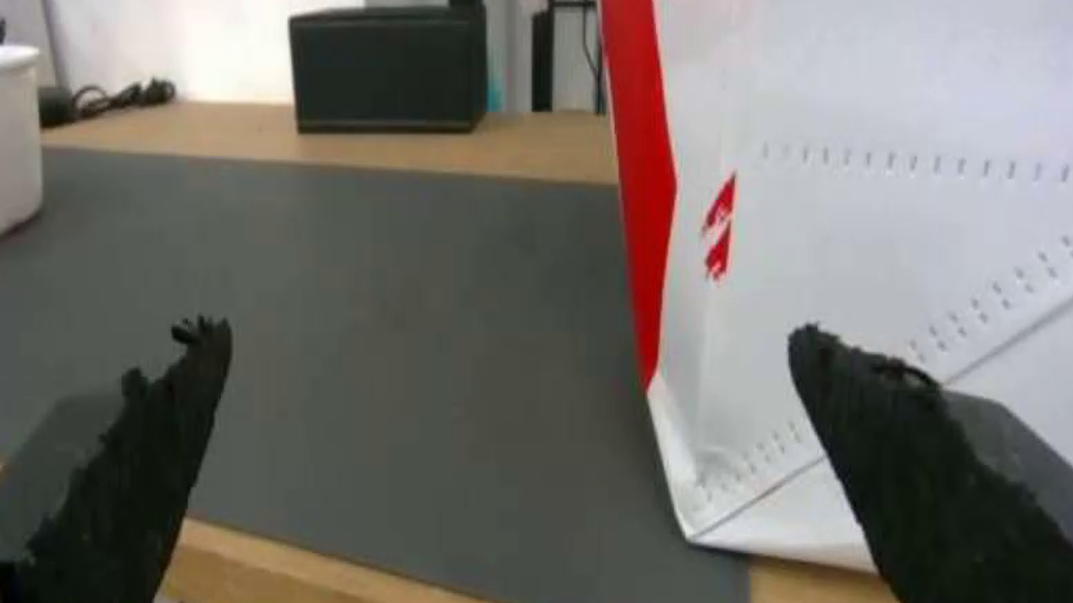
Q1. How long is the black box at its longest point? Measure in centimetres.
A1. 21.3 cm

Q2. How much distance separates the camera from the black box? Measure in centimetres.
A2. 73.7 cm

